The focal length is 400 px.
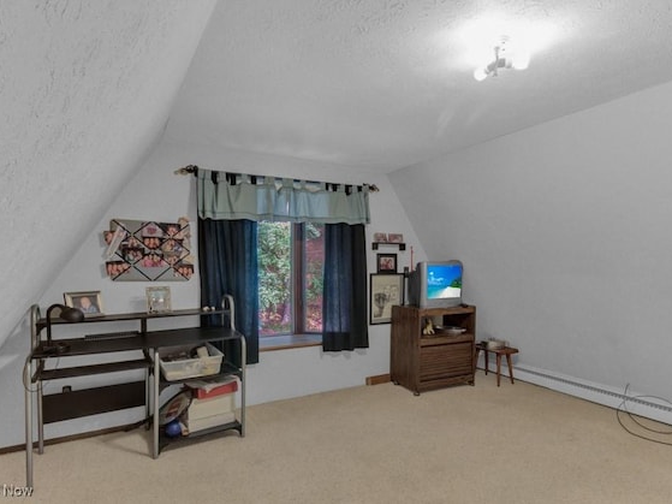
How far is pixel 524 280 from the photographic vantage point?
370cm

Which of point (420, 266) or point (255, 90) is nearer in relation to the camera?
point (255, 90)

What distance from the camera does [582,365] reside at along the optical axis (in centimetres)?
350

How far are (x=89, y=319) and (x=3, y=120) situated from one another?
8.98 ft

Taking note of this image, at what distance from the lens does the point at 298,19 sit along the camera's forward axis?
1602mm

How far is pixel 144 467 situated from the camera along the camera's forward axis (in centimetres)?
255

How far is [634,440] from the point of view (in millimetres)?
2732

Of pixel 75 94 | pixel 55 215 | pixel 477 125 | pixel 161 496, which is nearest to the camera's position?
pixel 75 94

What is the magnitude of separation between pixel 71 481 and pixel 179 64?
7.89ft

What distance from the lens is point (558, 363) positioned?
3696 millimetres

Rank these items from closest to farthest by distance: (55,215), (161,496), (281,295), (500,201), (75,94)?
1. (75,94)
2. (55,215)
3. (161,496)
4. (500,201)
5. (281,295)

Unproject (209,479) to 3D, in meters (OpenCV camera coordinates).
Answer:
(-0.74, 1.34, 2.40)

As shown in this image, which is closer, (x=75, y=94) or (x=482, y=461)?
(x=75, y=94)

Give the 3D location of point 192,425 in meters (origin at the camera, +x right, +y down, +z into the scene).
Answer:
(-0.99, 1.20, 2.83)

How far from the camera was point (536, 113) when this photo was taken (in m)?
2.54

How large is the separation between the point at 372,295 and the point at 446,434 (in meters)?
1.59

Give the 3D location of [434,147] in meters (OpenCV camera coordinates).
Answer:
(0.84, -0.89, 3.36)

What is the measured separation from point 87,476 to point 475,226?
11.6ft

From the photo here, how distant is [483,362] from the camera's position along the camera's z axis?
4440mm

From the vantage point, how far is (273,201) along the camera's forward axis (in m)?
3.57

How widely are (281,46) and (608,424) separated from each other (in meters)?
3.46

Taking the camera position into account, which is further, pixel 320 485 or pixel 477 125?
pixel 477 125

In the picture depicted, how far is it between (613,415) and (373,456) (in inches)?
81.4
